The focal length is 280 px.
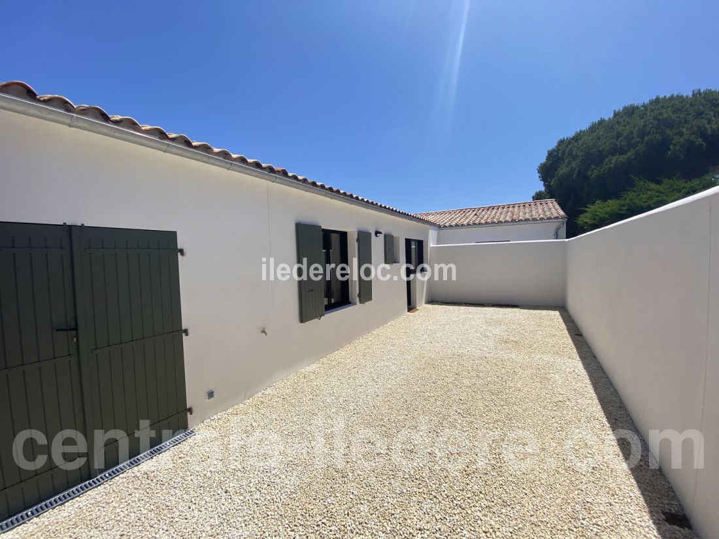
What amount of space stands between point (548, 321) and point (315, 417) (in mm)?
8357

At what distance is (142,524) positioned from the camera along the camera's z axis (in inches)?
88.7

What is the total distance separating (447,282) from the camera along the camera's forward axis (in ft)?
43.4

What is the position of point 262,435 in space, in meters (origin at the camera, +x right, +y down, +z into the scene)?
(-1.20, 2.06, 3.46)

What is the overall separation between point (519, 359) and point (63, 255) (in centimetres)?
712

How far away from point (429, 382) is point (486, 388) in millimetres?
908

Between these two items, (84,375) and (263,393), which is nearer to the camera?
(84,375)

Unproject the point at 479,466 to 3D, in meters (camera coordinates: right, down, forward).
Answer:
(1.21, 1.99, 2.81)

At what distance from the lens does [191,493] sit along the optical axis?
101 inches

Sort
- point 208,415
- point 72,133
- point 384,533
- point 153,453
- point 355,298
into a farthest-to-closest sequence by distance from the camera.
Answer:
point 355,298 → point 208,415 → point 153,453 → point 72,133 → point 384,533

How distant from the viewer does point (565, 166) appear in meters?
27.3

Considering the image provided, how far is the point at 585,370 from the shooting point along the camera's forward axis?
16.9ft

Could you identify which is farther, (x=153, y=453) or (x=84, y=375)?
(x=153, y=453)

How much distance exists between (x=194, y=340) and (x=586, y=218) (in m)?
27.5

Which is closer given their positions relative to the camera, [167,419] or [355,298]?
[167,419]

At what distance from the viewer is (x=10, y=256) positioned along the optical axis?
2260 millimetres

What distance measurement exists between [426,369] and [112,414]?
4.66m

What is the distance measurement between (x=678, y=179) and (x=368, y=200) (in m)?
28.9

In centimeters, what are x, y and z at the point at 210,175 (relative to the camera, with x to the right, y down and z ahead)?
(-206, -130, 386)

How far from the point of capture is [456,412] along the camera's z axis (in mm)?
3879

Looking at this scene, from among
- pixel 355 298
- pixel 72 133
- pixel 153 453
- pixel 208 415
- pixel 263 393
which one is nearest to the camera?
pixel 72 133

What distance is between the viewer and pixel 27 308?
2348 mm

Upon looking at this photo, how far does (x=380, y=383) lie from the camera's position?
15.9ft
